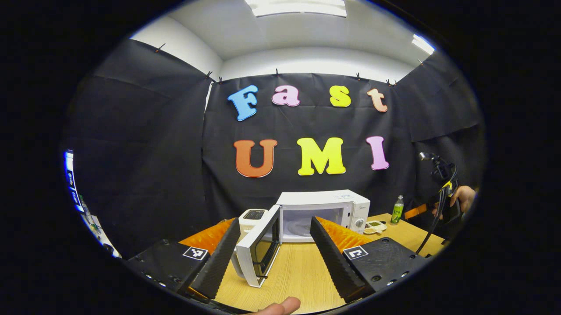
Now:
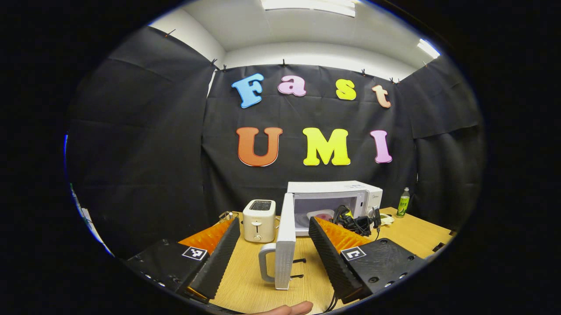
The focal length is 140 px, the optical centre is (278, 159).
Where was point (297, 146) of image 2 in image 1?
[292, 156]
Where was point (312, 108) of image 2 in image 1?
[306, 118]
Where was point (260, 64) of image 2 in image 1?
[254, 74]
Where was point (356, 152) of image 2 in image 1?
[351, 159]
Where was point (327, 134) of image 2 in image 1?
[321, 143]
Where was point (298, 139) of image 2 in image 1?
[293, 150]
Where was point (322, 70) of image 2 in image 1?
[316, 77]
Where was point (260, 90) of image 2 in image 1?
[255, 102]
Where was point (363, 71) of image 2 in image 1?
[357, 75]
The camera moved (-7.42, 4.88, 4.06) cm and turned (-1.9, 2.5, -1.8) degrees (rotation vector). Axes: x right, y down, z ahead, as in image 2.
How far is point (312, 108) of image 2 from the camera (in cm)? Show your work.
In image 1: (306, 118)
Lens distortion: too large to triangulate
Estimated depth: about 94.9 cm
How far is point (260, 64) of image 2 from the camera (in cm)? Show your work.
In image 1: (254, 74)
Lens distortion: too large to triangulate
Estimated depth: about 100.5 cm
